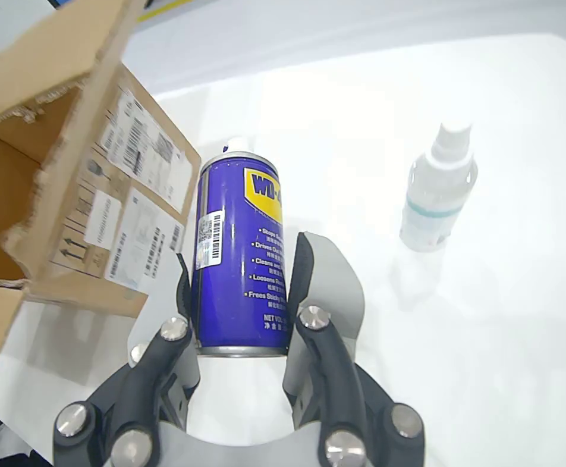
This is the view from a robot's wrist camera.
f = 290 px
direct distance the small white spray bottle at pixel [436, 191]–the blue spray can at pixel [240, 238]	14.7 centimeters
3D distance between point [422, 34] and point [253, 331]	152.3 centimeters
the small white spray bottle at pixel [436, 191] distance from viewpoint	19.5 centimeters
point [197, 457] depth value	5.4 centimeters
